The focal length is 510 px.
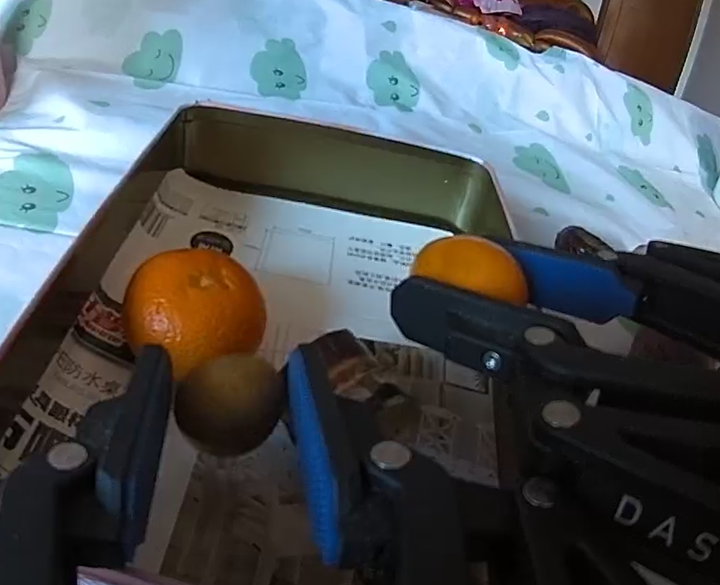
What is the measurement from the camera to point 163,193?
0.715ft

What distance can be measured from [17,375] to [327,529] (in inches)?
3.57

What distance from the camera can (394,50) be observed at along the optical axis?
0.388 m

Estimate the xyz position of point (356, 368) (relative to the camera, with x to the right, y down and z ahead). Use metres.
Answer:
(-0.001, 0.022, 0.144)

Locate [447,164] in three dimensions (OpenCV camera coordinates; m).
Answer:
(0.044, -0.059, 0.236)

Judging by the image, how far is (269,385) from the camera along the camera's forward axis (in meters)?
0.114

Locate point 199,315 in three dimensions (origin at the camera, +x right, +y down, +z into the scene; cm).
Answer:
(-4.6, 0.7, 14.2)

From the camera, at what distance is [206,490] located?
0.137 m

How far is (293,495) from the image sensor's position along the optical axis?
0.144 m

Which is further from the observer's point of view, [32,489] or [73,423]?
[73,423]

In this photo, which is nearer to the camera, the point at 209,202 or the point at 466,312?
the point at 466,312

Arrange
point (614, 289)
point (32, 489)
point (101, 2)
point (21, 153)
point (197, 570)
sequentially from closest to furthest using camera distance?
point (32, 489) → point (197, 570) → point (614, 289) → point (21, 153) → point (101, 2)

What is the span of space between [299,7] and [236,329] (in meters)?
0.334

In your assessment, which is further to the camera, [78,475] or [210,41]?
[210,41]

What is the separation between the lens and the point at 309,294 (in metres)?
0.208

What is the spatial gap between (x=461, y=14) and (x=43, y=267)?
133.78 inches

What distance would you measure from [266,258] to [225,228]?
26 mm

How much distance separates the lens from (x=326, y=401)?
0.330 feet

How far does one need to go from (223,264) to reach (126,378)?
50mm

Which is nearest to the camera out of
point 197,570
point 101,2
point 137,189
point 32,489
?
point 32,489

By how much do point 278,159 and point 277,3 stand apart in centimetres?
21.8

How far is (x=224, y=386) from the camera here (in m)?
0.108

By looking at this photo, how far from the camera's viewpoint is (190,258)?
0.498 ft
